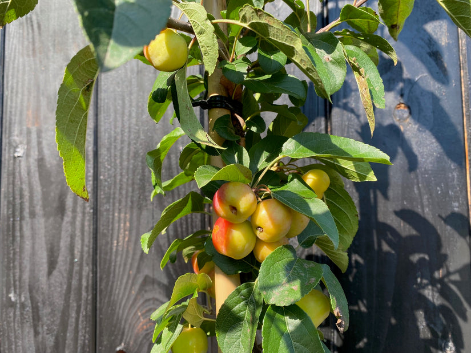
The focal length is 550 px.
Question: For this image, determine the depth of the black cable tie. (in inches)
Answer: 16.8

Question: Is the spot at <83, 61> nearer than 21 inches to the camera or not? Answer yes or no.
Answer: Yes.

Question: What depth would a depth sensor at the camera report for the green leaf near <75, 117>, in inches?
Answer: 14.4

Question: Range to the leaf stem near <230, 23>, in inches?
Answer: 15.2

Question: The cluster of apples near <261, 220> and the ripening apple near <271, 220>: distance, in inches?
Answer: 0.3

